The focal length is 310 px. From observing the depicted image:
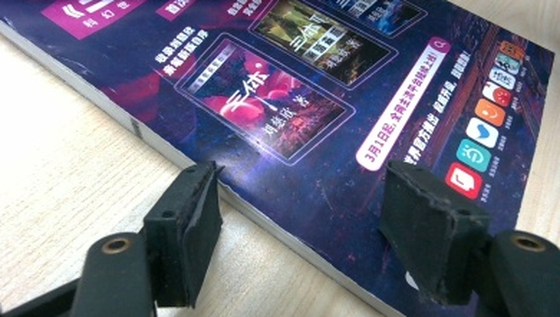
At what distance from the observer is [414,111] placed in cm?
12.5

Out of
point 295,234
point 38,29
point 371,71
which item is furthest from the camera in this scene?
point 371,71

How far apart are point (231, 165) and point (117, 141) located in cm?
5.2

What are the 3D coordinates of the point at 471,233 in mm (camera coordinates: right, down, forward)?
(39, 15, 63)

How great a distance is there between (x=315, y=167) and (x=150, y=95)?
60 mm

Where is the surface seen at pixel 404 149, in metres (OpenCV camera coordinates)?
(0.044, -0.003, 0.110)

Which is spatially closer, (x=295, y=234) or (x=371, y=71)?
(x=295, y=234)

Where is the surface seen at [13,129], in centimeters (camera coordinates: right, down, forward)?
(-9.8, -1.1, 11.3)

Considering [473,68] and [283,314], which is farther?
[473,68]

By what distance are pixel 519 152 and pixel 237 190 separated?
0.364 ft

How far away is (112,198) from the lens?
106mm

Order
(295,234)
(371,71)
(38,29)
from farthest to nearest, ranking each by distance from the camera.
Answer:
1. (371,71)
2. (38,29)
3. (295,234)

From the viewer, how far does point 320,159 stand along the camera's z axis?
102 millimetres

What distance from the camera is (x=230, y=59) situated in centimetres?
12.5

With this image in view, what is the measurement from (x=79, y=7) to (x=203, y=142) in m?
0.083

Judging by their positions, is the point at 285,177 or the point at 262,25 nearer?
the point at 285,177

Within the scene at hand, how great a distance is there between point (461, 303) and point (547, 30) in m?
0.223

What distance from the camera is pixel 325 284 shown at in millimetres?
100

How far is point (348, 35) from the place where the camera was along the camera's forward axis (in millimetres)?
152

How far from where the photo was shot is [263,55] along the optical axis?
0.131 m

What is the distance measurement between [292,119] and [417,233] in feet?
0.181

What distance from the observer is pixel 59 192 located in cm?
10.4

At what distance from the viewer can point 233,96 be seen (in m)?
0.112
